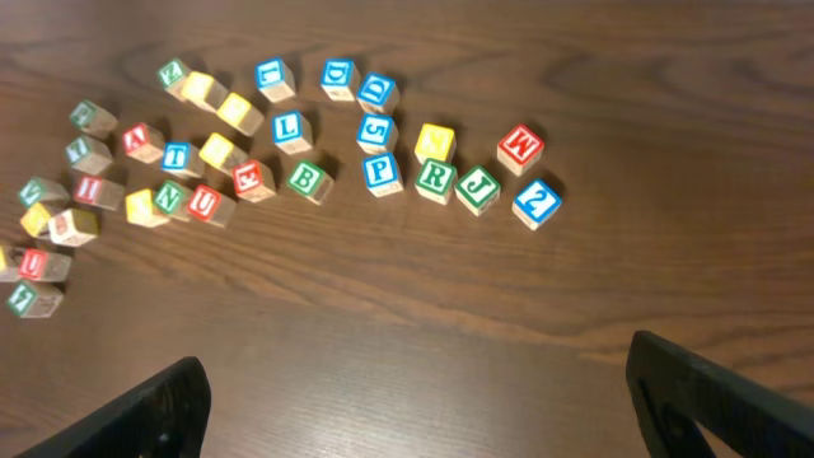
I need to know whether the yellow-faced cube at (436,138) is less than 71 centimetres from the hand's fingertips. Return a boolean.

True

